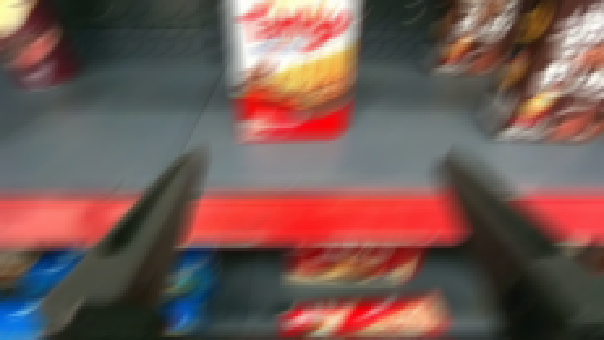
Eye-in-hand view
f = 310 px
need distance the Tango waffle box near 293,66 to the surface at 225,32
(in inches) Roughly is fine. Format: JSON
{"estimate_in": 10}
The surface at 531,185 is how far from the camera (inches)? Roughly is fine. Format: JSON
{"estimate_in": 10}
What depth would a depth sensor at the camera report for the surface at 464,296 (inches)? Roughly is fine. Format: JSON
{"estimate_in": 25}
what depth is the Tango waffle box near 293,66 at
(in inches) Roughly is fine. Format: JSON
{"estimate_in": 10}
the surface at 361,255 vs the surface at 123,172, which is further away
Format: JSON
{"estimate": "surface at 361,255"}
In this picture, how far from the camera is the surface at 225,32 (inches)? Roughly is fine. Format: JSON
{"estimate_in": 18}
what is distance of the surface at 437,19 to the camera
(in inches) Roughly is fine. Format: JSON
{"estimate_in": 18}
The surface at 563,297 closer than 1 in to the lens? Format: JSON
{"estimate": false}
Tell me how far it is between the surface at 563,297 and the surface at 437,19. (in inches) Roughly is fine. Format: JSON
{"estimate_in": 19}
